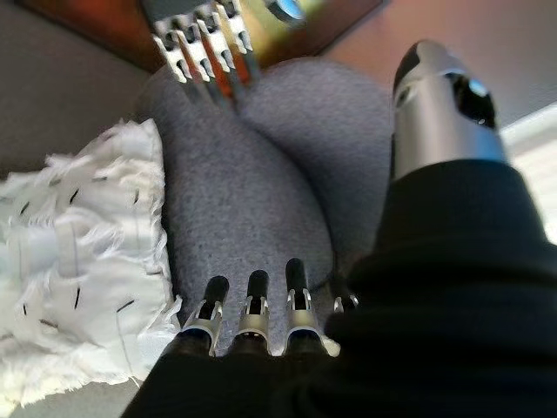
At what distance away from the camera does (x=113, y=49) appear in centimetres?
104.7

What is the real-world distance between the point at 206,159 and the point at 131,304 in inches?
11.43

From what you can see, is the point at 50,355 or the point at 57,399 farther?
the point at 57,399

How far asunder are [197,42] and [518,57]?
122.6cm

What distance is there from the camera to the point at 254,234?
0.551 m

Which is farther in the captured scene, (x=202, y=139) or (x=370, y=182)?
(x=370, y=182)

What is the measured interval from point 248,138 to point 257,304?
2.006 ft

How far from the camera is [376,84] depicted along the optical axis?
2.657ft

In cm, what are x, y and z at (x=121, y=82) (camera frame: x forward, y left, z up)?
(101.9, 58.1, 49.1)

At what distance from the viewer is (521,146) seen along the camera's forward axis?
131.0 centimetres

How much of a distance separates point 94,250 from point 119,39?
40.19 inches

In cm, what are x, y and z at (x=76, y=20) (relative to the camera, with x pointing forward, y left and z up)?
(91.9, 68.4, 65.9)

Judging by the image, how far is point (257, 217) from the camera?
58.2 centimetres

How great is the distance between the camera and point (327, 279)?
29.39 inches

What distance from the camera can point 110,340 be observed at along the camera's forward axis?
1.153 feet

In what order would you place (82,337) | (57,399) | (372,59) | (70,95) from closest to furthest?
(82,337)
(57,399)
(70,95)
(372,59)

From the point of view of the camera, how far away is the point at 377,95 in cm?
82.5

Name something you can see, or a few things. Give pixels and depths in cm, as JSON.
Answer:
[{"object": "cushion", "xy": [79, 235], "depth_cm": 37.7}, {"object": "sofa", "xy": [236, 200], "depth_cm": 54.9}]
